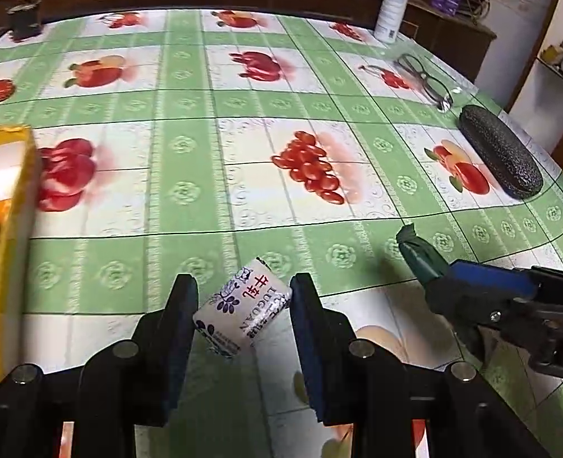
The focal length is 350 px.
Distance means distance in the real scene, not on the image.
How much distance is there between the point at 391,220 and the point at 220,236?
13.9cm

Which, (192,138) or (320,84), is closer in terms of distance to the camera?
(192,138)

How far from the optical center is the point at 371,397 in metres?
0.067

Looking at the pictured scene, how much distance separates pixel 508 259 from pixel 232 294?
0.283 meters

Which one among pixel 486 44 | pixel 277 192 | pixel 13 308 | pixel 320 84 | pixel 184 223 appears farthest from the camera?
pixel 486 44

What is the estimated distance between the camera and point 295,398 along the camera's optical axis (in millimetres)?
176

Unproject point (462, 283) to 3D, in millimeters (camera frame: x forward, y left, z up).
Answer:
(149, -87, -28)

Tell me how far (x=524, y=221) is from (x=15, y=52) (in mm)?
723

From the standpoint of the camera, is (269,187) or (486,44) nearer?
(269,187)

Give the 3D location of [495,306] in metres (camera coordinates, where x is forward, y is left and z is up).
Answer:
(0.130, -0.096, -0.036)

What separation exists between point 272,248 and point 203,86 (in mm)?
224

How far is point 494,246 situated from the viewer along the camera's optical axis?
282 millimetres

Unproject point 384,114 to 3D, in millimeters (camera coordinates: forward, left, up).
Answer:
(390, -127, 135)

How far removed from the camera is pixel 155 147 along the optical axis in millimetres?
278

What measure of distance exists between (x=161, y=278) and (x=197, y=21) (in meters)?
0.474

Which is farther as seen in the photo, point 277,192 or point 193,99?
point 193,99

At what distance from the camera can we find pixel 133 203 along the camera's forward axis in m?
0.236

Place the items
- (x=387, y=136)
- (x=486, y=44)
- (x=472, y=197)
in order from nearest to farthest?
(x=472, y=197)
(x=387, y=136)
(x=486, y=44)

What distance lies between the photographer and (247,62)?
41.1 centimetres

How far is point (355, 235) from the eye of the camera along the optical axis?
258 millimetres

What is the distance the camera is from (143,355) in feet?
0.253

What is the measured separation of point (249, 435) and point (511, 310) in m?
0.139

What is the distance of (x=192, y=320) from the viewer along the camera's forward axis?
10.8cm
